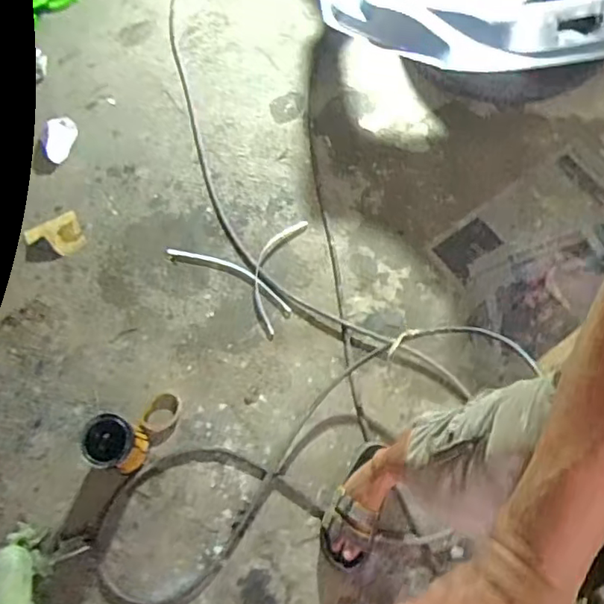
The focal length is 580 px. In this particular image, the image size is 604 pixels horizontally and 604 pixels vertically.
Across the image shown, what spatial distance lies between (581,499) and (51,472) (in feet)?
4.059

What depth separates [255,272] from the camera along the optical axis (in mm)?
1424

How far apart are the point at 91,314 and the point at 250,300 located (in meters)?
0.390

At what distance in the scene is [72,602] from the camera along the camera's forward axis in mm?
1186

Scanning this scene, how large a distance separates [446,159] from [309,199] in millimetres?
372

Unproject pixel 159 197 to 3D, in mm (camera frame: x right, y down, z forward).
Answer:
(-367, -269, 1506)

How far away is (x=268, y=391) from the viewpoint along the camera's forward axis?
1317 mm

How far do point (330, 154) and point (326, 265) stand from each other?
0.324 m

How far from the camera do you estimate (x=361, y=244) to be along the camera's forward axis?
1433 mm

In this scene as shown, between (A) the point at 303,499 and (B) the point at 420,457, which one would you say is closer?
(B) the point at 420,457

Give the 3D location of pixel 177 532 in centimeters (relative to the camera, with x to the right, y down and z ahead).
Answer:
(-26.1, 48.3, 122.4)

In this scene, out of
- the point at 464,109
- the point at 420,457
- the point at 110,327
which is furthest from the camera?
the point at 464,109

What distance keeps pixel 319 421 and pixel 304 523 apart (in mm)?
216

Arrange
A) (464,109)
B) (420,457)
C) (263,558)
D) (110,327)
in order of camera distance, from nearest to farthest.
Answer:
(420,457) < (263,558) < (110,327) < (464,109)

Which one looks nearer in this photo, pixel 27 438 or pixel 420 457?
pixel 420 457

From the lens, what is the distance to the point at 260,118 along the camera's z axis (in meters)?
1.590

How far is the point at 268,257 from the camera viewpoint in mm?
1438

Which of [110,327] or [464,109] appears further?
[464,109]

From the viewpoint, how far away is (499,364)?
51.58 inches

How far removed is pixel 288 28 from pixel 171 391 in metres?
1.118

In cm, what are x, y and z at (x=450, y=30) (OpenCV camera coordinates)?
(31.4, -57.4, 123.3)

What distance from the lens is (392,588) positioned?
46.12 inches

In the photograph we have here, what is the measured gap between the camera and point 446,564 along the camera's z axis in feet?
3.936
